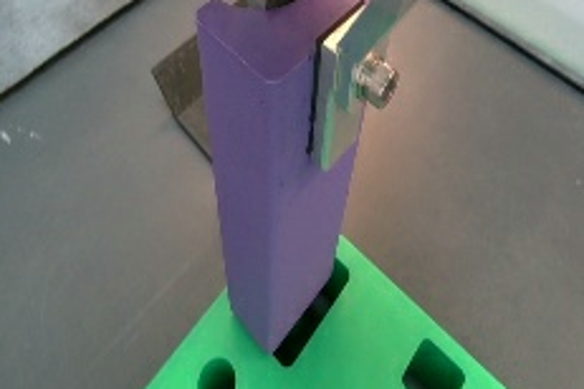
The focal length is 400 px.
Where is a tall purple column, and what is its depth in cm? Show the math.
Pixel: (281, 215)
Edges: (263, 347), (280, 9)
Apparent size = sqrt((280 - 263)^2 + (347 - 9)^2) = 338 px
Real size ≈ 14.2 cm
Distance from the camera = focal length * real size / apparent size = 400 * 14.2 / 338 = 16.8 cm
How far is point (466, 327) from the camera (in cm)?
28.4
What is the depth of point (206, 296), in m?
0.305
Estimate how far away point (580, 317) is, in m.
0.282
